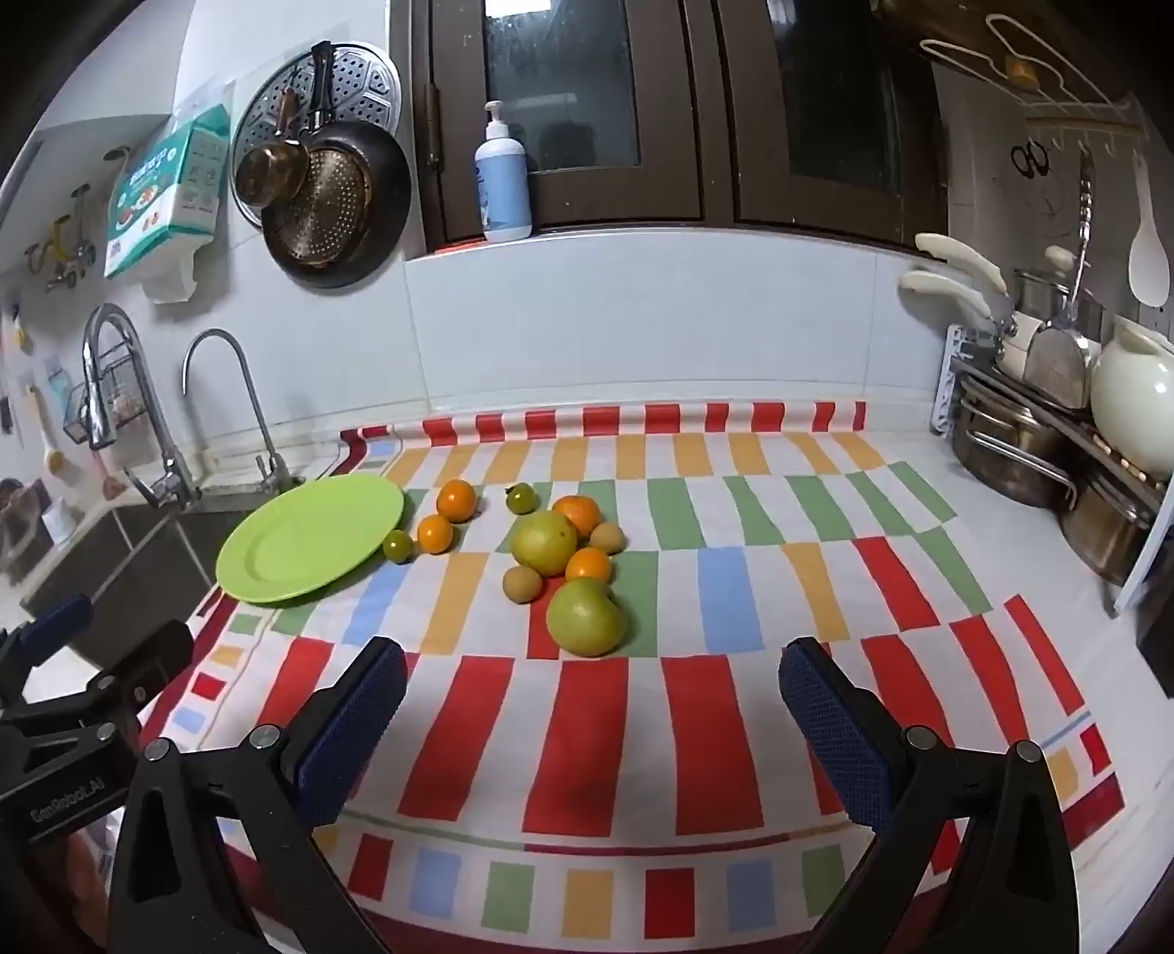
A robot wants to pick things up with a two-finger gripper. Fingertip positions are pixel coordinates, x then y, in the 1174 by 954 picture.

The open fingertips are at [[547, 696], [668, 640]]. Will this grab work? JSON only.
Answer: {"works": false, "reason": "misses"}

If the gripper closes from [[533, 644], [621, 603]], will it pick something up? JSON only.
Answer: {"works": true}

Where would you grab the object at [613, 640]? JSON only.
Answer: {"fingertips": [[534, 638], [641, 625]]}

